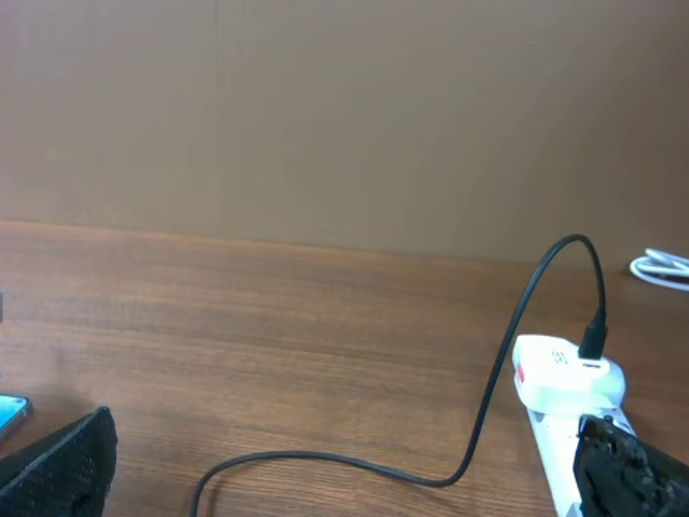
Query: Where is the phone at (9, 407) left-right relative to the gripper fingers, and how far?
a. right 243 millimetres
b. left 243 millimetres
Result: b
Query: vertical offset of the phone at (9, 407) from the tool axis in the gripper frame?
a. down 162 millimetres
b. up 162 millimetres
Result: a
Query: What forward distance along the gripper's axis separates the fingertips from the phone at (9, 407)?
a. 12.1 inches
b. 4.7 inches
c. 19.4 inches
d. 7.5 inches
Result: d
